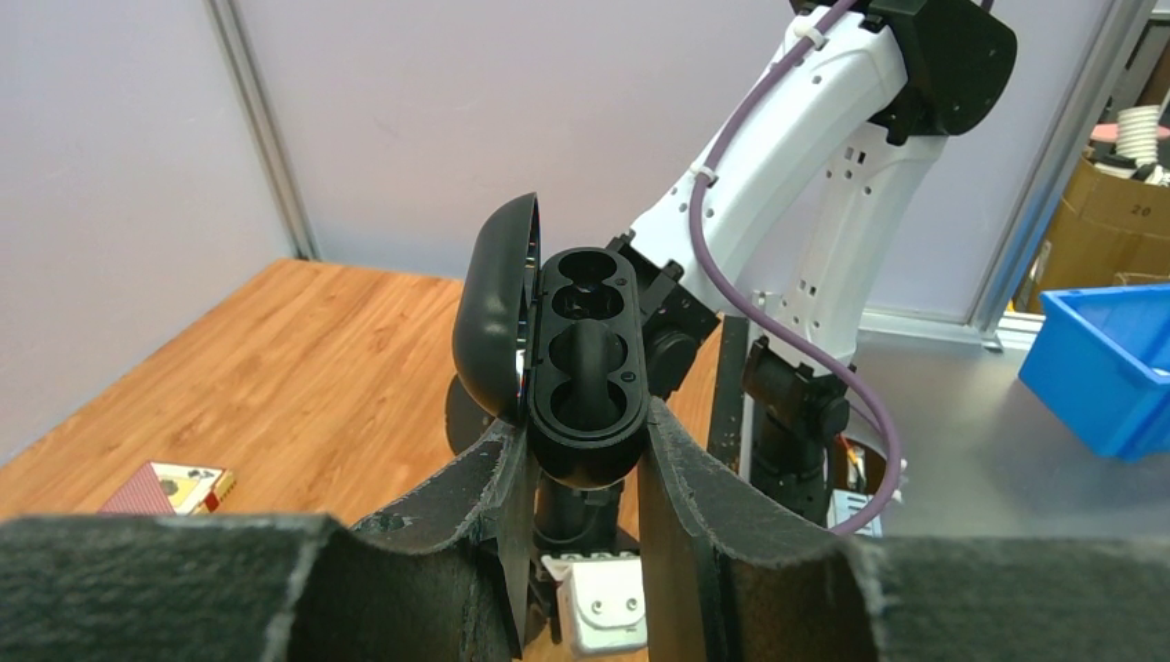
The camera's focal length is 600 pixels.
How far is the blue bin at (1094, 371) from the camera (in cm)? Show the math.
Physical size ≈ 17.4 cm
Edges: (1094, 290), (1094, 451)
Size in the image = 451 − 290 = 161 px
Depth = focal length × physical size ÷ size in the image = 600 × 17.4 ÷ 161 = 64.8 cm
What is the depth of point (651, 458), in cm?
11.0
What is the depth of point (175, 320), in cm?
79.0
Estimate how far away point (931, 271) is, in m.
0.77
